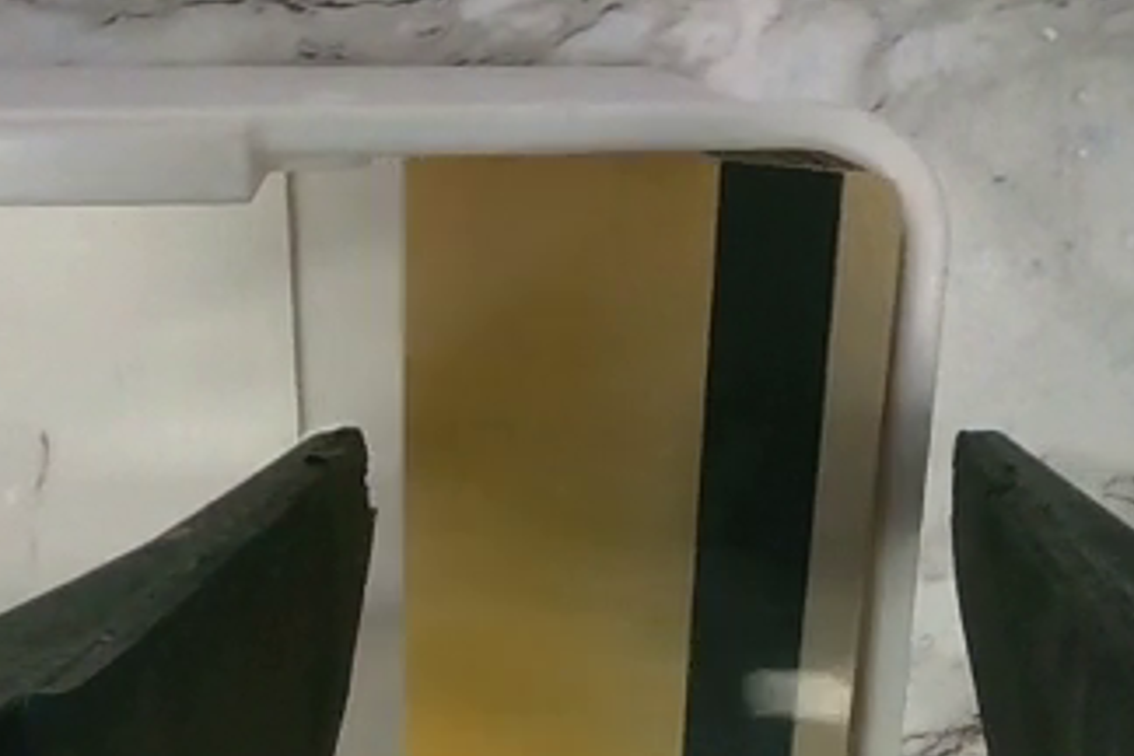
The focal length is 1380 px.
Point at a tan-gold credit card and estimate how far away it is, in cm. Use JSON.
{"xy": [649, 337], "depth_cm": 14.3}
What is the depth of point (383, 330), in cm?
19.5
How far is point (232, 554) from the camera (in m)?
0.11
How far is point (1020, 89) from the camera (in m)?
0.21
